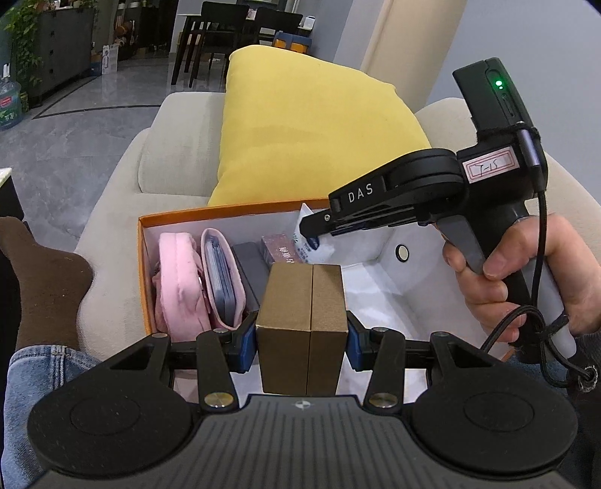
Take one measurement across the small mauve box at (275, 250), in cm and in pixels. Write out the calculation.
Physical size ≈ 3.1 cm
Edge pixels: (261, 254), (294, 246)
Apparent size = √((294 - 261)² + (254 - 246)²) = 34 px
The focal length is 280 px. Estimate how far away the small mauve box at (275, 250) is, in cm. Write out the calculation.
Depth = focal length × physical size / apparent size = 280 × 3.1 / 34 = 25.5 cm
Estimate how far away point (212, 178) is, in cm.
46.0
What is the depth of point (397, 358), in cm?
8.0
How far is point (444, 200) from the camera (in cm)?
14.7
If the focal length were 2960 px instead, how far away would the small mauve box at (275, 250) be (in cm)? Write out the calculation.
Depth = focal length × physical size / apparent size = 2960 × 3.1 / 34 = 269.9 cm
